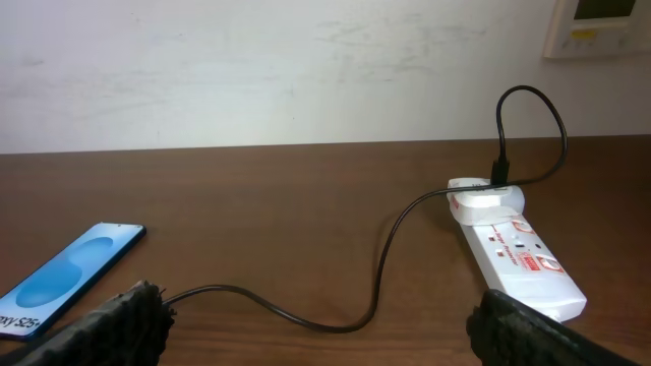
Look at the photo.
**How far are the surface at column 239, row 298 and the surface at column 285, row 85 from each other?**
Roughly 38.4 cm.

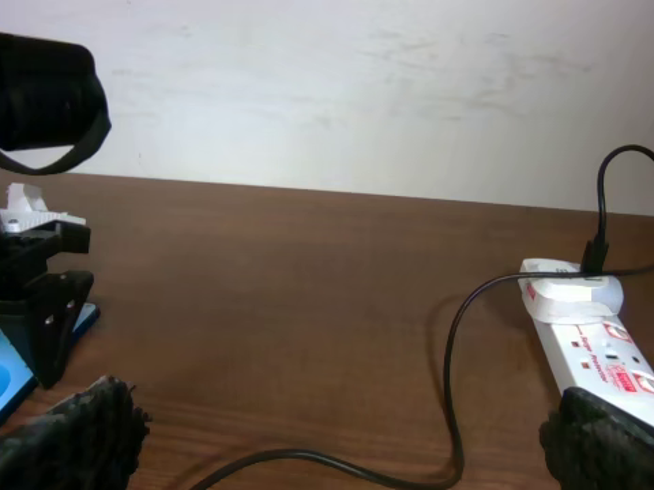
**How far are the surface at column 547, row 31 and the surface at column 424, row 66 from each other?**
Roughly 14.4 cm.

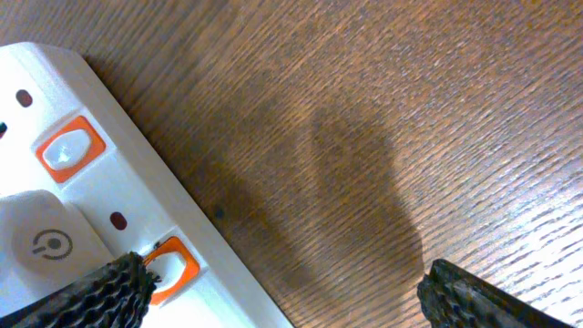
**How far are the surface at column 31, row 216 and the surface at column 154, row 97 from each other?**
Roughly 6.1 cm.

